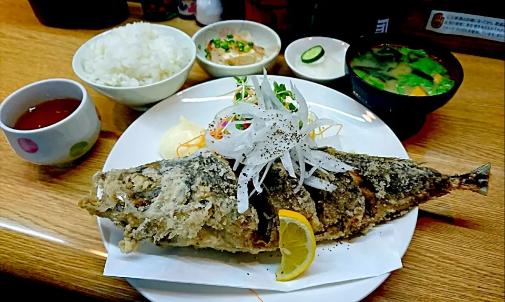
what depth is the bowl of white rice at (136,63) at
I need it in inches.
17.2 inches
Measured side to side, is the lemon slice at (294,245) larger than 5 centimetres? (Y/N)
N
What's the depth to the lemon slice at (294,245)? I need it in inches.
12.7 inches
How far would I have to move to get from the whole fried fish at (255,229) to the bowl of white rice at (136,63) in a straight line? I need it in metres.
0.217 metres
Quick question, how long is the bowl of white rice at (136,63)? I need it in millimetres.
124 millimetres
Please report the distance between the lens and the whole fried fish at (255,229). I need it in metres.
0.330 metres
